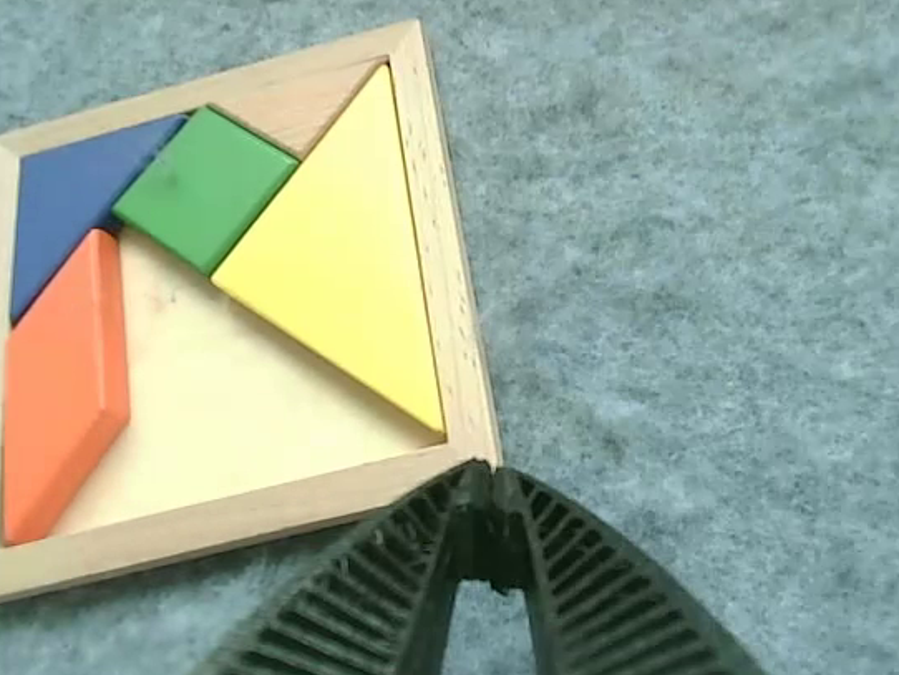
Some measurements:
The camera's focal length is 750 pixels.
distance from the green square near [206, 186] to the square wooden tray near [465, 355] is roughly 79 mm
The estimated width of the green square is 34 mm.
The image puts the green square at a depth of 180 mm.
